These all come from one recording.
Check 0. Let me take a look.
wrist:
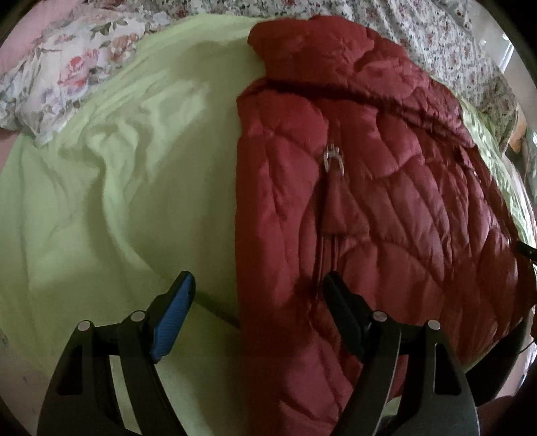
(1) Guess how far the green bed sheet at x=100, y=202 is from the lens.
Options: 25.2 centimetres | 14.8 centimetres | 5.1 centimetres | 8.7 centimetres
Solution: 14.8 centimetres
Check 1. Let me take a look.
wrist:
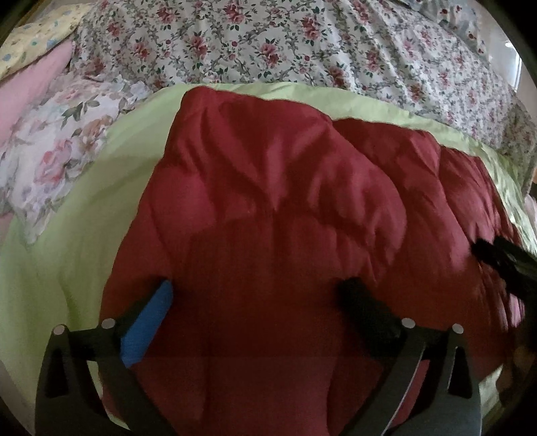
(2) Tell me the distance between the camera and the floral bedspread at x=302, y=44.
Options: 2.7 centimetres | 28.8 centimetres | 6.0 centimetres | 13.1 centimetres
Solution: 28.8 centimetres
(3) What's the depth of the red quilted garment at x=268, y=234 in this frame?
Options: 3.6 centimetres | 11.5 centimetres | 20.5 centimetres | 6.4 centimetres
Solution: 11.5 centimetres
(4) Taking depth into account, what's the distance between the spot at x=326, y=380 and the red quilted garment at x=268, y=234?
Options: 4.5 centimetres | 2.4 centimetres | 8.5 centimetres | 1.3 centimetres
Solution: 8.5 centimetres
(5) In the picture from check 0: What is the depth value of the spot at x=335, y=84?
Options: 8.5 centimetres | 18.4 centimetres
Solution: 18.4 centimetres
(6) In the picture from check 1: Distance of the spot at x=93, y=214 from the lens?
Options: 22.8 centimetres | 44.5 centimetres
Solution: 22.8 centimetres
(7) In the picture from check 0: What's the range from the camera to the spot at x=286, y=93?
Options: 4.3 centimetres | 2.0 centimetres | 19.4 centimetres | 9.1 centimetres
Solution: 19.4 centimetres
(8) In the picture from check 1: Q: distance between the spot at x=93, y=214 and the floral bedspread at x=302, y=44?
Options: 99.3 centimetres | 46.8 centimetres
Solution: 46.8 centimetres
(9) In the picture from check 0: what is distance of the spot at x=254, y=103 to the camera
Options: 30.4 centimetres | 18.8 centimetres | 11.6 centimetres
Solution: 18.8 centimetres
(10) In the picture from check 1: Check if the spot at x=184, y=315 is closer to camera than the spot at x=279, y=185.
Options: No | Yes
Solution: Yes
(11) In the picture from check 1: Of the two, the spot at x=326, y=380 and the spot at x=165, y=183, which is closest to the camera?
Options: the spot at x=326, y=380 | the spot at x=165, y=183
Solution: the spot at x=326, y=380
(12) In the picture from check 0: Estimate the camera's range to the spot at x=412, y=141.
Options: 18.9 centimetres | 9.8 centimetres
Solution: 18.9 centimetres
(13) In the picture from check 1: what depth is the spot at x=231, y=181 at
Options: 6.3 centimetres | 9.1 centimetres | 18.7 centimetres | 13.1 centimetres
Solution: 13.1 centimetres
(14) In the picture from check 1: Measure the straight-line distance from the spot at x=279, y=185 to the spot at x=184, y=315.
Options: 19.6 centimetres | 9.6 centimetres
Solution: 9.6 centimetres
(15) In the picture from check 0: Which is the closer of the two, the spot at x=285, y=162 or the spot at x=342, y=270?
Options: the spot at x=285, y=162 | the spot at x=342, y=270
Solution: the spot at x=342, y=270
